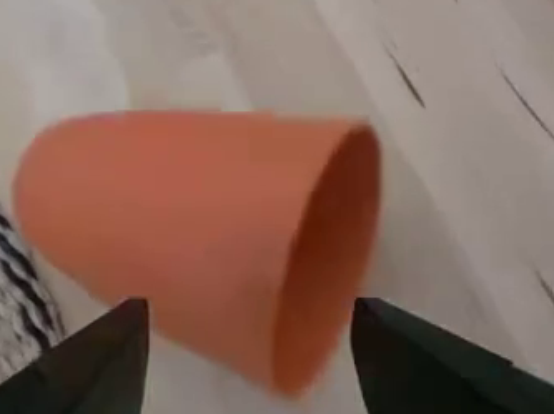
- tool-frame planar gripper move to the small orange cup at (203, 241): left: 0.4 inches, up: 0.2 inches
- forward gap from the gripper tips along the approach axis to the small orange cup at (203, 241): 1.0 inches
